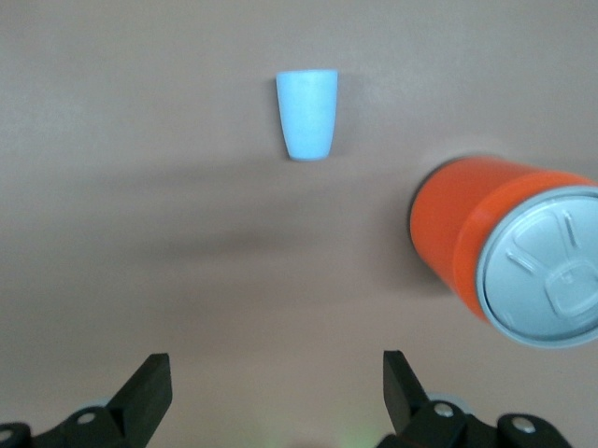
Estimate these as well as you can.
Which gripper side, left or right, should face the grey pull-tab lid for a sideways push, as the camera sees it? Return JSON.
Answer:
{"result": "right"}
To reach the grey pull-tab lid from the image centre, should the gripper move away from or towards the image's right edge? Return JSON.
Answer:
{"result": "towards"}
